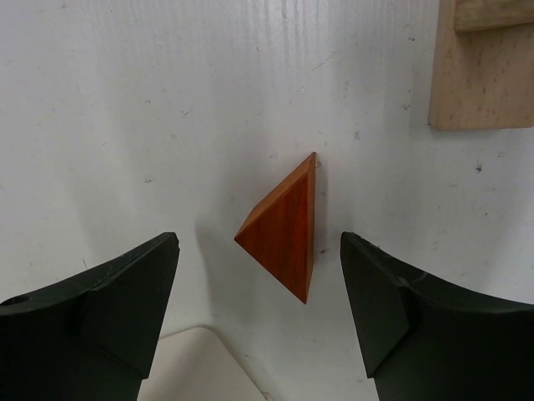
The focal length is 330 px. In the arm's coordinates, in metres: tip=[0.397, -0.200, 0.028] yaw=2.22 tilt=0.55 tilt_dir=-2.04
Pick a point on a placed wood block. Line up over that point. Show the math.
Placed wood block: at (482, 81)
Going straight down, the gripper lands at: (263, 229)
Error right in the picture ≈ 0.077 m
Error up in the picture ≈ 0.070 m
Picture right, in the arm's axes = (cos(yaw), sin(yaw)) = (cos(2.22), sin(2.22)) = (-0.605, 0.797)
Picture up, in the arm's axes = (-sin(yaw), cos(yaw)) = (-0.797, -0.605)
Move = error right × picture right + error up × picture up = 0.077 × (-0.605, 0.797) + 0.070 × (-0.797, -0.605) = (-0.102, 0.019) m
Goal = tip + move = (0.397, -0.200) + (-0.102, 0.019) = (0.295, -0.181) m
Length of the move = √((-0.102)² + 0.019²) = 0.104 m
Lined up to begin with (within 0.02 m)? 0.104 ≥ 0.02, so no
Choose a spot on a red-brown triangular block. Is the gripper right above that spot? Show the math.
Red-brown triangular block: at (275, 233)
Going straight down, the gripper lands at: (263, 229)
Error right in the picture ≈ 0.014 m
Error up in the picture ≈ 0.015 m
Picture right, in the arm's axes = (cos(yaw), sin(yaw)) = (cos(2.22), sin(2.22)) = (-0.605, 0.797)
Picture up, in the arm's axes = (-sin(yaw), cos(yaw)) = (-0.797, -0.605)
Move = error right × picture right + error up × picture up = 0.014 × (-0.605, 0.797) + 0.015 × (-0.797, -0.605) = (-0.020, 0.002) m
Goal = tip + move = (0.397, -0.200) + (-0.020, 0.002) = (0.377, -0.198) m
Length of the move = √((-0.020)² + 0.002²) = 0.02010 m
Lined up (within 0.02 m)? 0.02010 ≥ 0.02, so no
